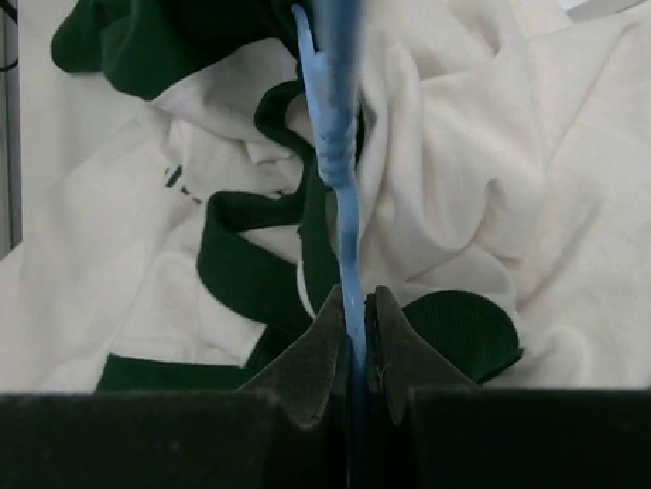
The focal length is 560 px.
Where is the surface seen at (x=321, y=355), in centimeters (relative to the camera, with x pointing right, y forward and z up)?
(-0.1, 9.8, -1.9)

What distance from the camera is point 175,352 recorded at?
22.0 cm

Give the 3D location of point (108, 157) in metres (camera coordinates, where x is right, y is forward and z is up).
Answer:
(-0.119, 0.310, 0.048)

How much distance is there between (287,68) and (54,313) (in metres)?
0.174

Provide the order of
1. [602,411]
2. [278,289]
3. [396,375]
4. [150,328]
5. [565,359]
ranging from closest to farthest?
[602,411]
[396,375]
[565,359]
[278,289]
[150,328]

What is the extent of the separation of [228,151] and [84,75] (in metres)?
0.195

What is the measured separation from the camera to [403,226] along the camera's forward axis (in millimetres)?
175

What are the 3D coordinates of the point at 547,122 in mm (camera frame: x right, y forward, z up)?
(80, 193, 44)

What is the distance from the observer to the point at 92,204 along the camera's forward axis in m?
0.299

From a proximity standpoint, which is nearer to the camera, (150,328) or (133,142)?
(150,328)

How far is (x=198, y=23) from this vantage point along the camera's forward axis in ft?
0.671

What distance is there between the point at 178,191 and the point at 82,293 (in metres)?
0.069

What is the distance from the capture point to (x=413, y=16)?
21.2 cm

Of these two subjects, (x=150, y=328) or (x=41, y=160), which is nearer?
(x=150, y=328)

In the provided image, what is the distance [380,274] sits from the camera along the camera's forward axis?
183 mm

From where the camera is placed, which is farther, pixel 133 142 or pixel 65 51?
pixel 65 51

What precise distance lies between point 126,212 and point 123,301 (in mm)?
49

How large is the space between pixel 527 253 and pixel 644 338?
4.6 centimetres

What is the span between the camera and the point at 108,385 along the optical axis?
22.9 cm

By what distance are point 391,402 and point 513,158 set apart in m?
0.129

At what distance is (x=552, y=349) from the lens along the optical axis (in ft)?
0.582

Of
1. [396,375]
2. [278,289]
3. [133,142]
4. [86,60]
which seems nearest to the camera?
[396,375]

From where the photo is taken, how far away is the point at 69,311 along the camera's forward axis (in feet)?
0.922
